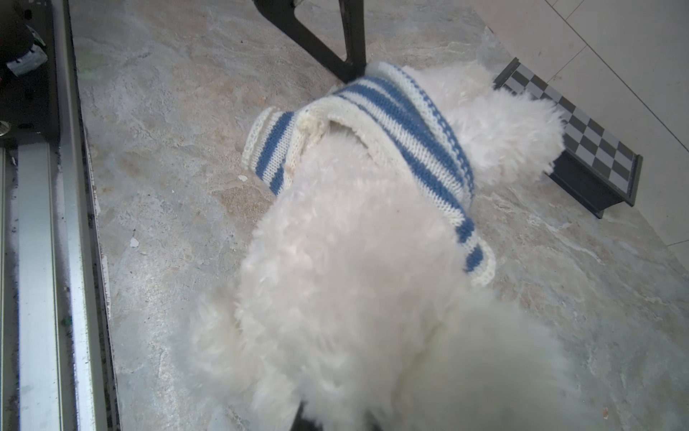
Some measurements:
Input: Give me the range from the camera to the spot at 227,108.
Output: 29.0 centimeters
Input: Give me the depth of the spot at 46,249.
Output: 19.7 centimeters
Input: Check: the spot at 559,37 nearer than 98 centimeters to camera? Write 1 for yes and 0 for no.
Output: 1
